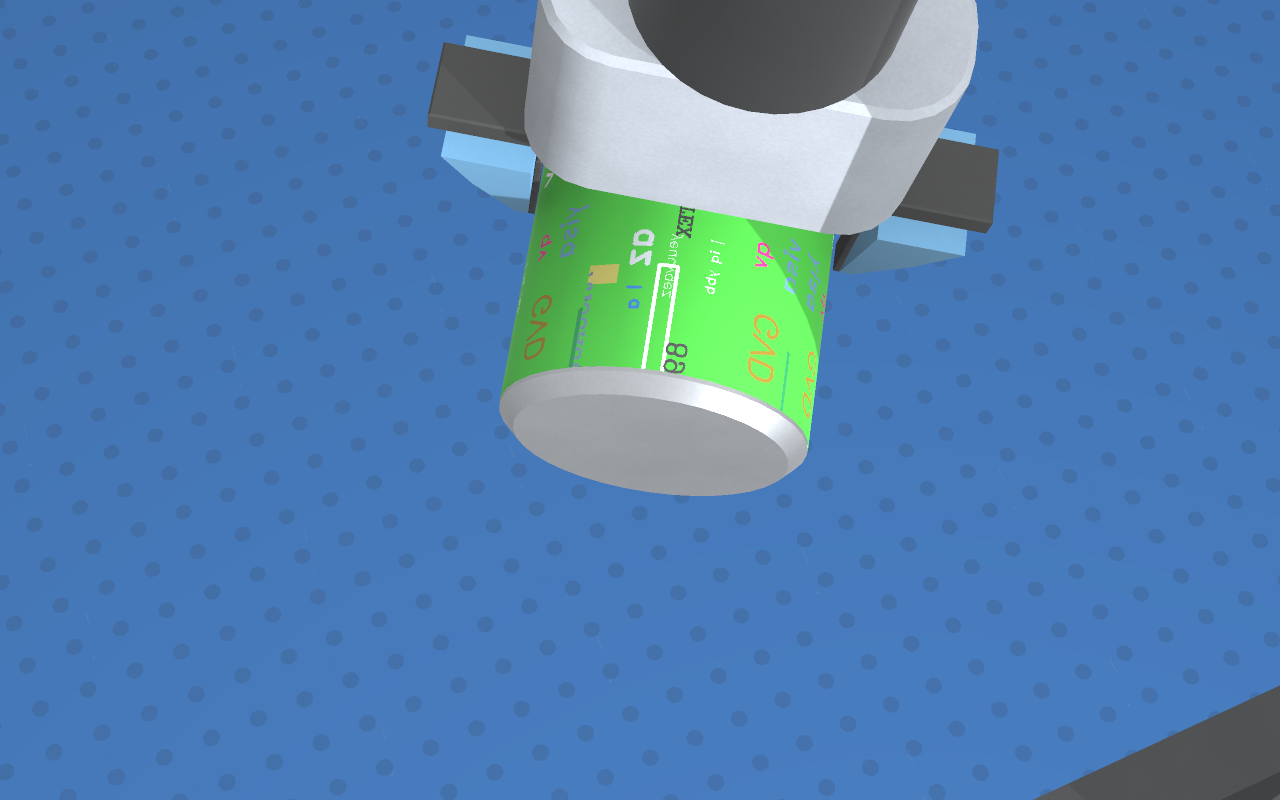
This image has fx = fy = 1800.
Operator: Which is the far one, point (393,358) or point (699,446)?
Robot: point (393,358)
Operator: Which is the far one, point (566,2) or point (593,382)?
Robot: point (593,382)
Operator: Which is the far one, point (847,19) or point (831,278)?
Robot: point (831,278)
Operator: Calculate the distance from point (937,7) to point (847,19). Answer in inches. Leave out the unit.
Robot: 2.0
Operator: Guess how far point (937,7) is from the lens. Answer in inches. Leave out the unit.
Robot: 13.7
Operator: Please estimate how far point (566,2) lies from point (699,446). Answer in inches. Leave out the unit.
Robot: 4.8
